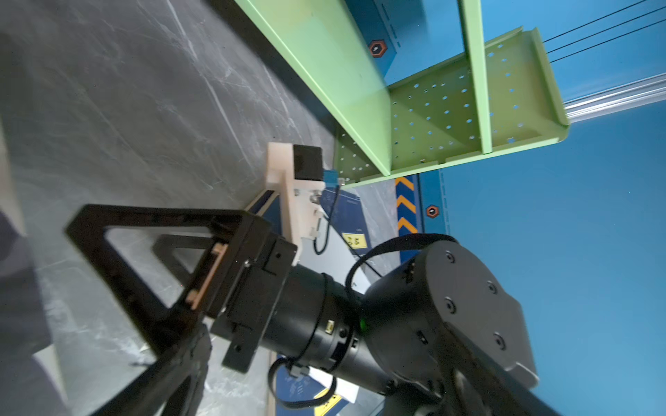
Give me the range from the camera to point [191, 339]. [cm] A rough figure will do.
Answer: 8 centimetres
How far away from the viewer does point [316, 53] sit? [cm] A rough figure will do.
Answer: 26 centimetres
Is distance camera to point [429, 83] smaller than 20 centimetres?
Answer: no
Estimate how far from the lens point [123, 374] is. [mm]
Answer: 190 millimetres
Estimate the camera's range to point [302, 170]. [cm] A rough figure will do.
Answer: 18 centimetres
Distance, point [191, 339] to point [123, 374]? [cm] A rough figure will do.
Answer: 18 centimetres
